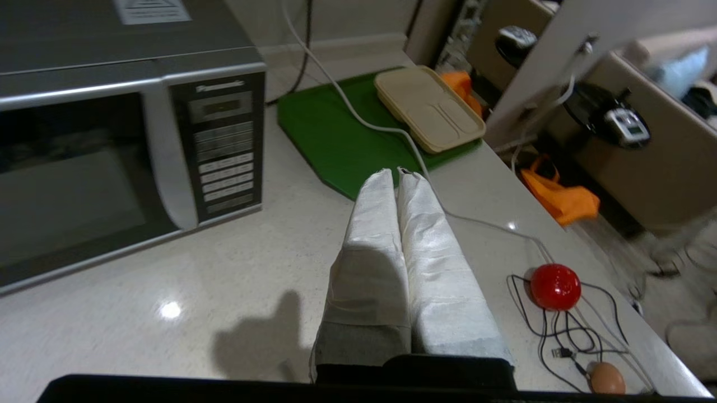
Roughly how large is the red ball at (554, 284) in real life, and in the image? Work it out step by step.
Actual size ≈ 7.5 cm
Endpoints: (554, 263), (554, 310)
Size in pixels = 310 − 263 = 47 px
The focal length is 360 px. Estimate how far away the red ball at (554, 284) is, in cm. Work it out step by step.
Distance = focal length × actual size / size in pixels = 360 × 7.5 / 47 = 57.4 cm
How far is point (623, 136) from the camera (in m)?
1.385
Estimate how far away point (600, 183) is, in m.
1.781
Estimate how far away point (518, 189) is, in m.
0.743
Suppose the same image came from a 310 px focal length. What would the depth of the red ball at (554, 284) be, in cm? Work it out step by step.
Distance = focal length × actual size / size in pixels = 310 × 7.5 / 47 = 49.5 cm
